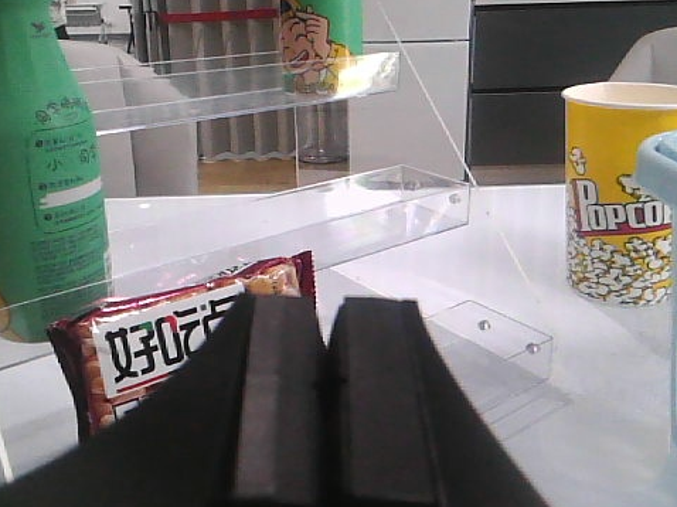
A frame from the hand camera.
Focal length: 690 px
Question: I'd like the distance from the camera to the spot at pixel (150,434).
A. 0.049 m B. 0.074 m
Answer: B

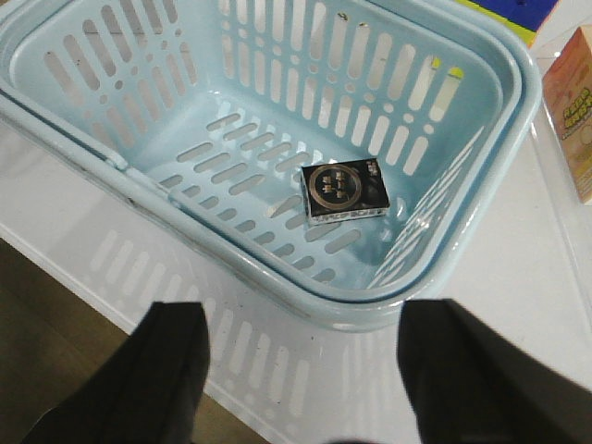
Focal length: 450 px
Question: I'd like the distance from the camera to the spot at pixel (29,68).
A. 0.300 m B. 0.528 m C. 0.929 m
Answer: A

